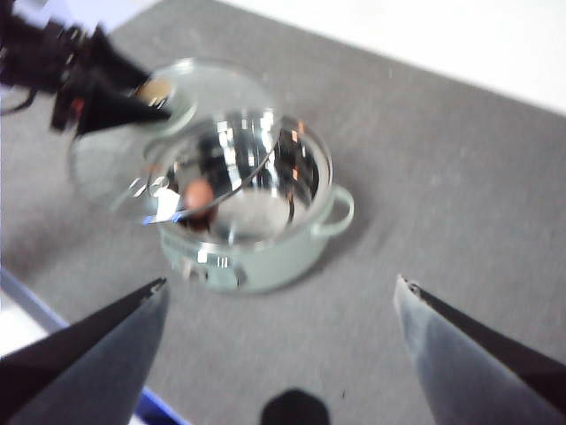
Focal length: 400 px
The off-center distance of the egg at (199, 194) from the gripper centerline is 4.8in left.
The along-axis distance from the fingertips to the egg at (199, 194) works out to 16.0in.
